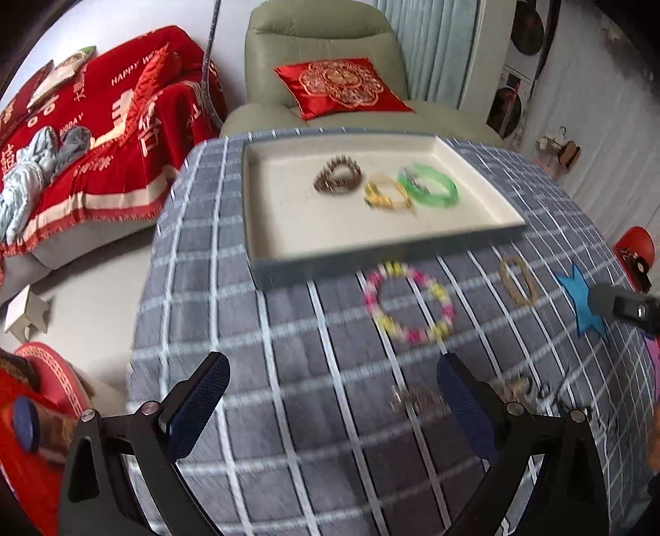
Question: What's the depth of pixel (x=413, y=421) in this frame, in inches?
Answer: 5.3 inches

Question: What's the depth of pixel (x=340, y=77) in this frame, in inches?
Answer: 27.6 inches

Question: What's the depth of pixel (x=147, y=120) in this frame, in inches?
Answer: 18.5 inches

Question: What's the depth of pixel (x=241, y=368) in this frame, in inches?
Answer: 6.0 inches

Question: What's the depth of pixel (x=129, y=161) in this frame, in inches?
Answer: 21.7 inches

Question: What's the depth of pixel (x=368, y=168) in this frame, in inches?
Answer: 11.7 inches

